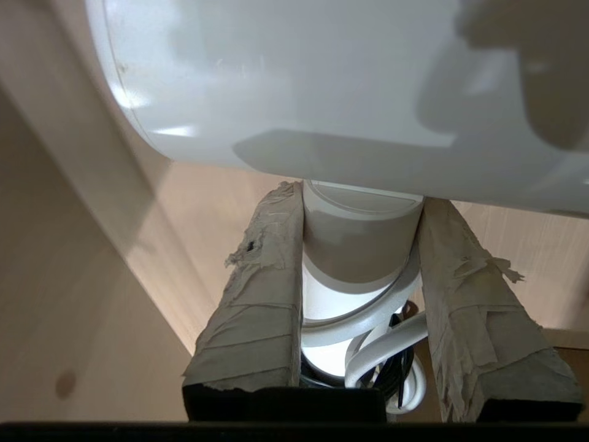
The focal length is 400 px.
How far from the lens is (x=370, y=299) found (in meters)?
0.135

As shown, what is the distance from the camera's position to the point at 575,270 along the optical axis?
0.190 m

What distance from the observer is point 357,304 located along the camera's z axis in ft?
0.446

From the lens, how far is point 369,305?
0.447ft
